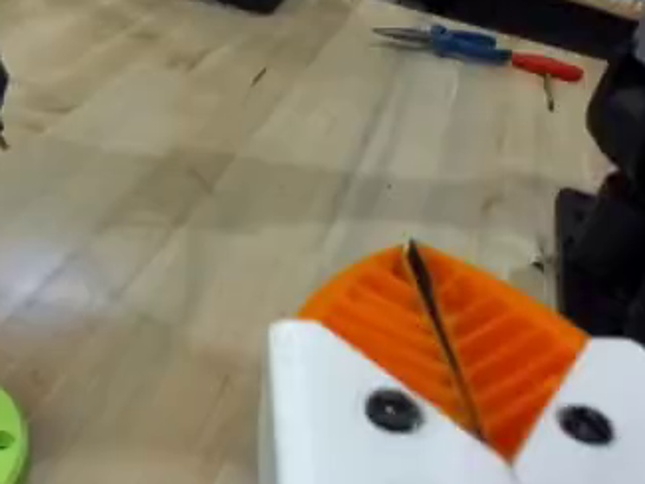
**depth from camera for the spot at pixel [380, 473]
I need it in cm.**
The range from the camera to the spot at pixel [380, 473] is 10.2 centimetres.

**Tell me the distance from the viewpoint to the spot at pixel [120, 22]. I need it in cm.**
The depth of the spot at pixel [120, 22] is 72.7 centimetres.

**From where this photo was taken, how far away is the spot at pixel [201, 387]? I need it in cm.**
Measured from the camera, the spot at pixel [201, 387] is 36.5 centimetres away.

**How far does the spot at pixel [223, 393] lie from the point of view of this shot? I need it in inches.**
The camera sees the spot at pixel [223, 393] at a depth of 14.4 inches.

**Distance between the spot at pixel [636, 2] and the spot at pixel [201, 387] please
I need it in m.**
The vector from the spot at pixel [636, 2] to the spot at pixel [201, 387] has a length of 1.717 metres.

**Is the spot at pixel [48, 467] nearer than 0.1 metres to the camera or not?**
no

